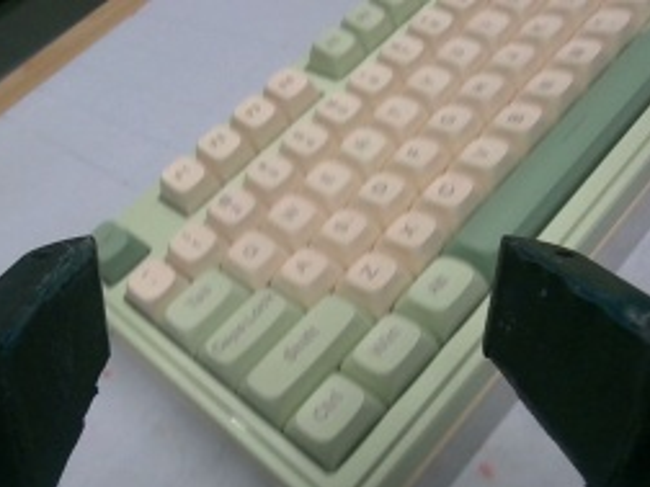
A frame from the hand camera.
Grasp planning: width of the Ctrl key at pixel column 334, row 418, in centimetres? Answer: Approx. 2.2 cm
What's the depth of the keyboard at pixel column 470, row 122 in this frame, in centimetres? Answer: Approx. 18.8 cm
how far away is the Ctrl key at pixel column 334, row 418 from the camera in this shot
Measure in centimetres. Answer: Approx. 14.1 cm
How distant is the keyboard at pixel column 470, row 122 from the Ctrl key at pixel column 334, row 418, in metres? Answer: Approx. 0.115 m
